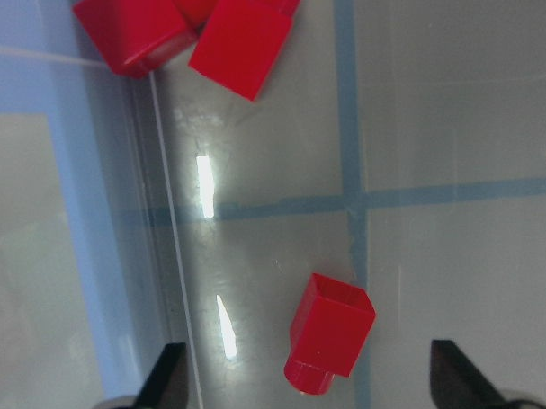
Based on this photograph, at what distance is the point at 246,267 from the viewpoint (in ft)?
1.027

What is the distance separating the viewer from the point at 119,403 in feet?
1.061

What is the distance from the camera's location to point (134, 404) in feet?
0.370

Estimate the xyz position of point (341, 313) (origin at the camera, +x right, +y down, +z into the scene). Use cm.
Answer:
(4.2, 6.7, 25.8)

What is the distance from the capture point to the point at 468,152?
0.291m

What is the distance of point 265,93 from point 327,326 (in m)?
0.158

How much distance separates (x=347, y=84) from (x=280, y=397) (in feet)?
0.818

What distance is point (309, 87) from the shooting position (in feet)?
0.929

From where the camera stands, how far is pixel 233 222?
0.305 m

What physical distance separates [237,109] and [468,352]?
255 millimetres

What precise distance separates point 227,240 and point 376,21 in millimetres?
183

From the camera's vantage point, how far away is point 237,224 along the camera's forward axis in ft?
1.002

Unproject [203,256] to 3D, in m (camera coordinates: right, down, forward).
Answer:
(-0.052, 0.039, 0.312)

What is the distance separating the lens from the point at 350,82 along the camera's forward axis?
0.929 ft

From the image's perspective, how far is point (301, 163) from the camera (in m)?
0.295

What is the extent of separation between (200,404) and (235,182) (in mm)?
187

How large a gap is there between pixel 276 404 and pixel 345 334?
0.123m

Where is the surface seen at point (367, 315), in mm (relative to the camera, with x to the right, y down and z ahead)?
(58, 69, 258)
